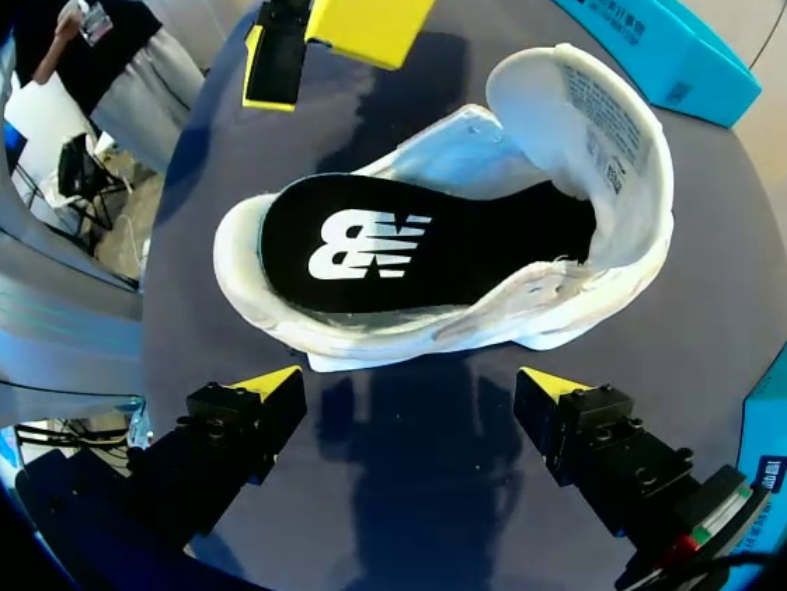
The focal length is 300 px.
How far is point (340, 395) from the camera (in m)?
0.184
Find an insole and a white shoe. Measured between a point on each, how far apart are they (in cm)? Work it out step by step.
Insole: at (352, 243), depth ≈ 12.0 cm
White shoe: at (567, 124), depth ≈ 7.5 cm
Offset in the image plane ≈ 8.1 cm
Depth offset = 12.0 - 7.5 = 4.5 cm
Total distance = √(offset in the image plane² + depth offset²) = √(8.1² + 4.5²) = 9.3 cm
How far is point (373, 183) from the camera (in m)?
0.123
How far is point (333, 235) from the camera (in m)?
0.116
